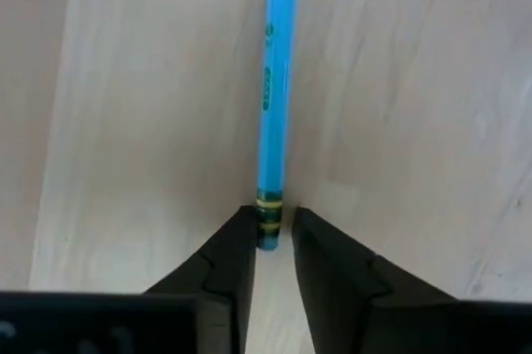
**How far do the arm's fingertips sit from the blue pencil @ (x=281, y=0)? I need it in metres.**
0.064 m

